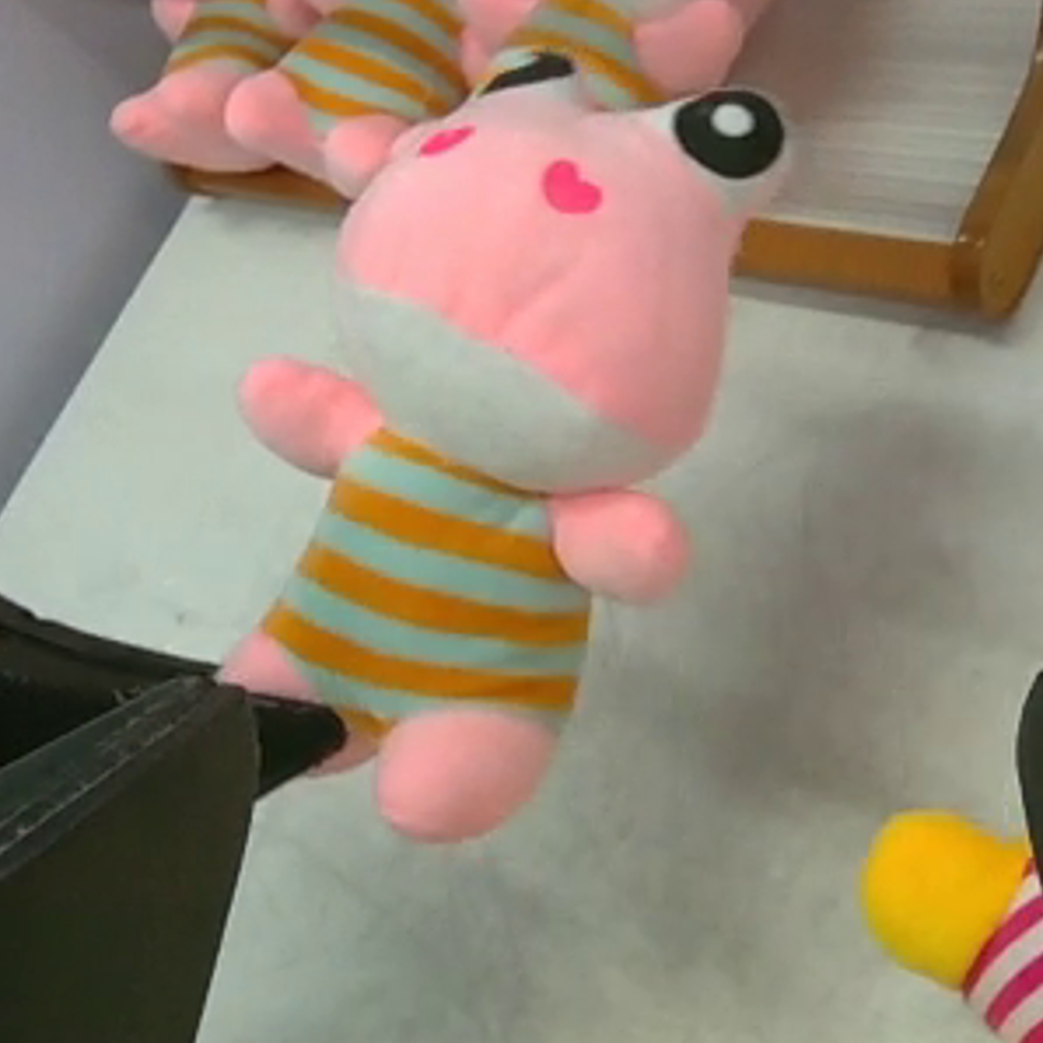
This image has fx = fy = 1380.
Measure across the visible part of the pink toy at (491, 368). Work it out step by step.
Actual span ≈ 19.9 cm
Edge pixels: (380, 805), (569, 62)
Apparent span = √((569 − 380)² + (805 − 62)²) = 767 px
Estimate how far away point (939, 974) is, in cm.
33.4
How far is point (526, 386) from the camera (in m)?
0.315
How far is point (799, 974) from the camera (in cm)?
40.9
